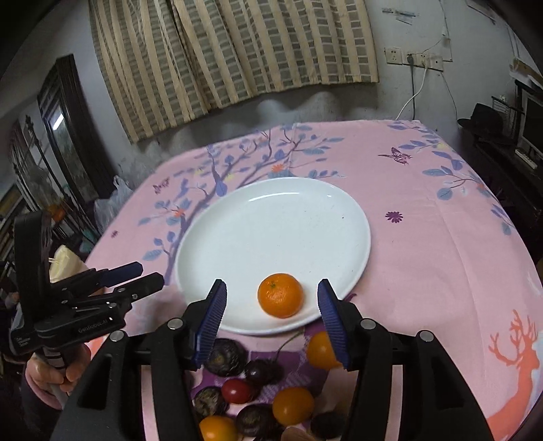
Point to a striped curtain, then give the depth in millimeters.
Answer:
[238,58], 667 millimeters

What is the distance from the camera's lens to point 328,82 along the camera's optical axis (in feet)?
2.175

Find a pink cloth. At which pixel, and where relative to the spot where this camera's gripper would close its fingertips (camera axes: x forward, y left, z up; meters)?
(424, 237), offset (0.093, -0.199, 0.027)

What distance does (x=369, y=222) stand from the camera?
272 millimetres

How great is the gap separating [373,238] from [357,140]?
316mm

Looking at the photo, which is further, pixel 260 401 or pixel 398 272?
pixel 398 272

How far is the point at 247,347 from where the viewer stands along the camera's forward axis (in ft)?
0.641

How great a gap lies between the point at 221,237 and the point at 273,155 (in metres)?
0.257

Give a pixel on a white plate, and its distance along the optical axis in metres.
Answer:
[272,217], 0.326 metres

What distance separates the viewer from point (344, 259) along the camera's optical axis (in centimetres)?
23.7

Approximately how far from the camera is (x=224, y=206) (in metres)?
0.348

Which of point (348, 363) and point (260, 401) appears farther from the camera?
point (260, 401)

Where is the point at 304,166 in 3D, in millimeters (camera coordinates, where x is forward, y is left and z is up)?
(411, -66, 133)

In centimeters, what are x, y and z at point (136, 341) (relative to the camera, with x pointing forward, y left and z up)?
(6.5, 5.7, -4.6)

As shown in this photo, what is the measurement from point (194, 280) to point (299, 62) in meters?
0.956

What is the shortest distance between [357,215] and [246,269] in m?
0.161

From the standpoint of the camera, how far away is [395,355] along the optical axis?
0.208ft

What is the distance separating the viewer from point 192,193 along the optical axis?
452 mm

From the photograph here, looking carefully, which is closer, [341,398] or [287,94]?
[341,398]

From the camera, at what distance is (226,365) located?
171 millimetres
